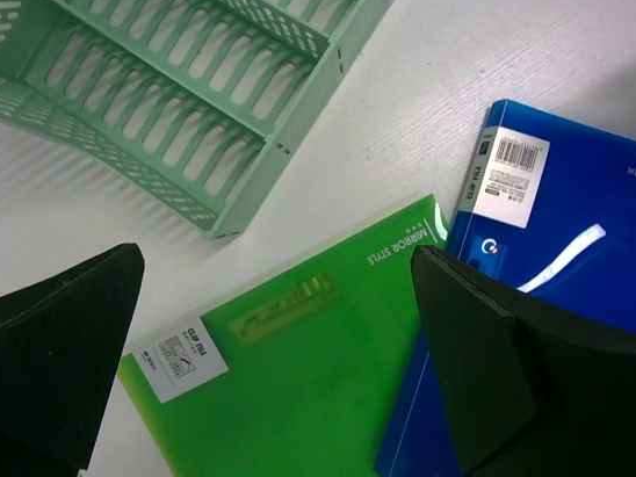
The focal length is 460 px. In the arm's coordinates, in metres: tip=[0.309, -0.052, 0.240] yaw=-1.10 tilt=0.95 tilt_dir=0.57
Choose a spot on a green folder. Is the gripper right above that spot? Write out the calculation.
Green folder: at (315, 344)
Where the gripper would land: (327, 238)
Offset right in the image ≈ -0.011 m
Offset up in the image ≈ -0.088 m
Image right, in the arm's axes = (cos(yaw), sin(yaw)) = (cos(-1.10), sin(-1.10)) = (0.454, -0.891)
Image up, in the arm's axes = (-sin(yaw), cos(yaw)) = (0.891, 0.454)
Move = offset right * image right + offset up * image up = -0.011 * (0.454, -0.891) + (-0.088) * (0.891, 0.454) = (-0.083, -0.030) m
New position = tip + move = (0.309, -0.052) + (-0.083, -0.030) = (0.226, -0.082) m
Length of the move = sqrt((-0.083)^2 + (-0.030)^2) = 0.088 m
Lined up (within 0.02 m)? 0.088 >= 0.02, so no
